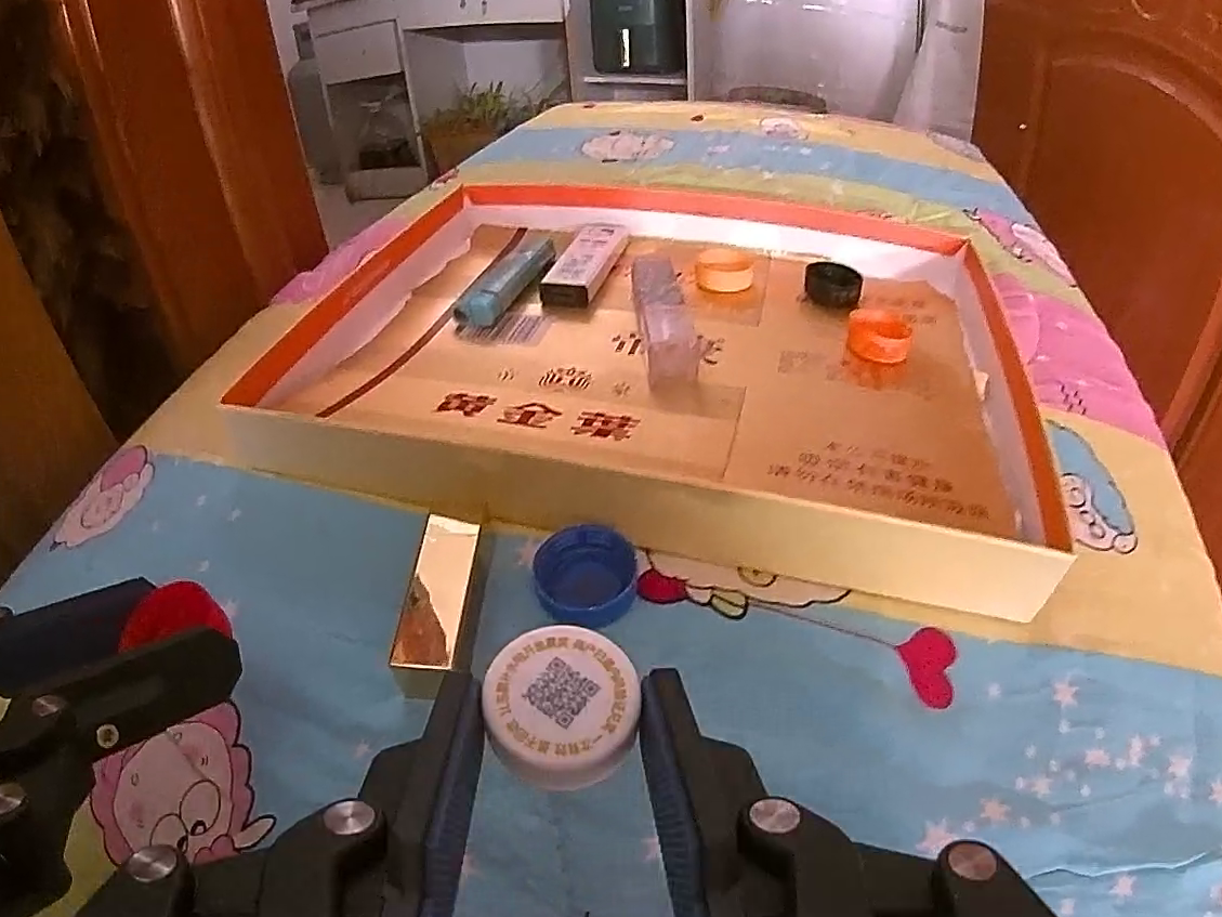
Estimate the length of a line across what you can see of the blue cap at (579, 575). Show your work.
Physical size ≈ 3.0 cm
Opposite edges: (533, 575), (635, 575)
Apparent size = 635 − 533 = 102 px
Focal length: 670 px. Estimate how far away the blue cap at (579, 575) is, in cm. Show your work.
Distance from the camera = focal length × physical size / apparent size = 670 × 3.0 / 102 = 19.7 cm
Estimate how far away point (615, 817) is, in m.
0.152
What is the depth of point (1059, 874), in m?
0.120
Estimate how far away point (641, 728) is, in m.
0.115
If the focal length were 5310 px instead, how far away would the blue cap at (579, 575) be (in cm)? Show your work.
Distance from the camera = focal length × physical size / apparent size = 5310 × 3.0 / 102 = 156.2 cm
